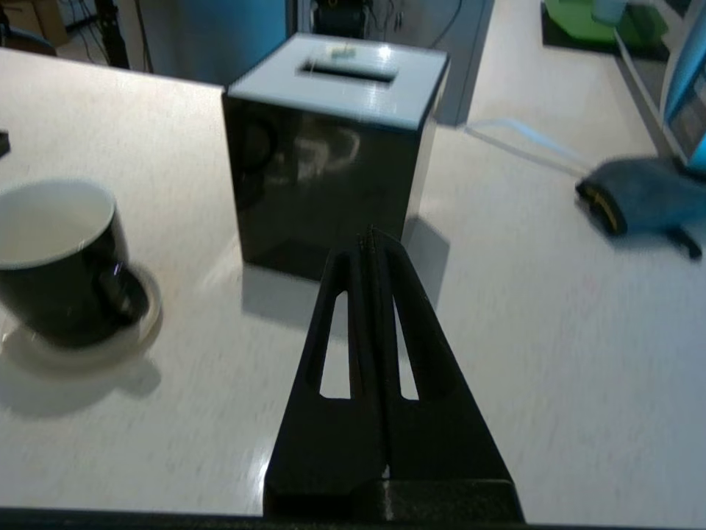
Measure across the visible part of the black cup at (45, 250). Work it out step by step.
Physical size ≈ 11.2 cm
Endpoints: (24, 186), (77, 347)
Apparent size = √((77 − 24)² + (347 − 186)²) = 169 px
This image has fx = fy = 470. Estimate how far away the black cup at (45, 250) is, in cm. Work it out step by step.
Distance = focal length × physical size ÷ apparent size = 470 × 11.2 ÷ 169 = 31.1 cm
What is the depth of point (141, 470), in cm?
27.2
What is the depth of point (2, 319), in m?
0.352
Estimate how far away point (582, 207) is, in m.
0.462
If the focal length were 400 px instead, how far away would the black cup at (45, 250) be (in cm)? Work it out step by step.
Distance = focal length × physical size ÷ apparent size = 400 × 11.2 ÷ 169 = 26.5 cm
